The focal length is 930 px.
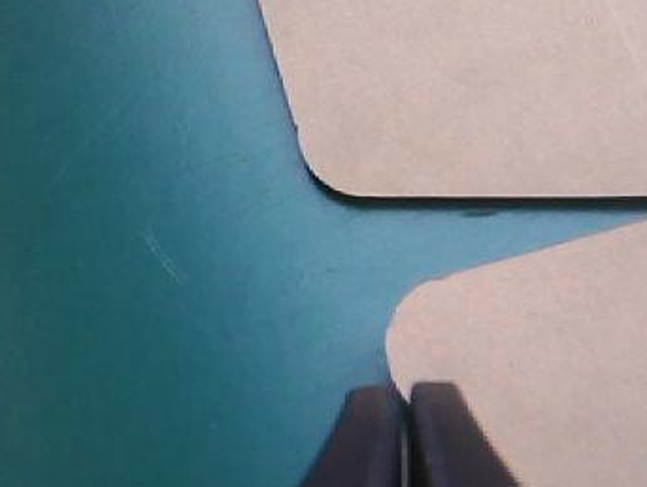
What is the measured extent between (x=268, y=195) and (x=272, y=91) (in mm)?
33

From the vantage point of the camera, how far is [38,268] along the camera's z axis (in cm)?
25.5

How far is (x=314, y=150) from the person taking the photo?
0.259m

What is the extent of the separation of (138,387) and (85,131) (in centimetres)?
7.7

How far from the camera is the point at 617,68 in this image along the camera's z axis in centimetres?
25.8

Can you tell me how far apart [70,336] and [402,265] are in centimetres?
8.7

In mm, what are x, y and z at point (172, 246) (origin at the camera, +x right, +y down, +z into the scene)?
(-40, 1, 253)

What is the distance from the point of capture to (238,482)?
22.8 centimetres

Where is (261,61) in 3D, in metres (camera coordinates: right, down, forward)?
(-0.018, -0.053, 0.272)

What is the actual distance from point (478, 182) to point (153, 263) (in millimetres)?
89

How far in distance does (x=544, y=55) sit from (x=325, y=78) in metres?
0.063

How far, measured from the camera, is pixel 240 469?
0.229 meters

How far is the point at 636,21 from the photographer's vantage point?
10.35 inches

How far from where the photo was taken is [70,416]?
23.9 cm

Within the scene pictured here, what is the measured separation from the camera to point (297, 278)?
24.6 centimetres

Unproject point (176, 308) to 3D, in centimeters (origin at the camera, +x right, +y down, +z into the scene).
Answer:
(-3.8, 1.7, 24.6)

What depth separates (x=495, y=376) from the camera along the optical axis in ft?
0.752

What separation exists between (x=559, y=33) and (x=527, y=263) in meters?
0.072
